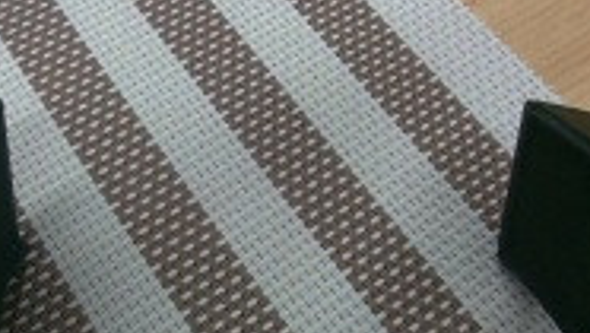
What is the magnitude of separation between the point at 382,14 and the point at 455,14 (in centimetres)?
1.3

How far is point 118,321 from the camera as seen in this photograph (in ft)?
0.31

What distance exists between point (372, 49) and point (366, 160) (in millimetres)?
21

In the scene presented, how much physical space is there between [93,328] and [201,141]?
0.109 feet

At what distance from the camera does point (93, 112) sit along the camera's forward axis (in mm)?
109

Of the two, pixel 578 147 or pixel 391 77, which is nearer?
pixel 578 147

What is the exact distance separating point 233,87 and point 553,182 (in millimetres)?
52

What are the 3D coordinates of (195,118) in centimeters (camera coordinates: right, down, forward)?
(-1.6, -0.8, 11.0)

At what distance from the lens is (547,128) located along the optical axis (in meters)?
0.09

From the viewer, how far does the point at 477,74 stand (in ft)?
0.39

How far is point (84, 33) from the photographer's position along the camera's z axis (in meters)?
0.12

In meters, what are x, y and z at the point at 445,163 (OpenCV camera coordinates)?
(0.023, 0.000, 0.112)

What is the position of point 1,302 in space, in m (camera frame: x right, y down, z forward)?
(-0.042, 0.020, 0.094)

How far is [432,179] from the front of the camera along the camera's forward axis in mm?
110

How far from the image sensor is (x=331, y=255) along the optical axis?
0.10 meters

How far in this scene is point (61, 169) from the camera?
104 millimetres

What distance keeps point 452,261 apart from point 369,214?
14 mm

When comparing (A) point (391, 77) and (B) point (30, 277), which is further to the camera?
(A) point (391, 77)

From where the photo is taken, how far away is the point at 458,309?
0.10 meters

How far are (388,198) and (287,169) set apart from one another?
0.053 feet

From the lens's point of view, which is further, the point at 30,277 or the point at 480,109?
the point at 480,109
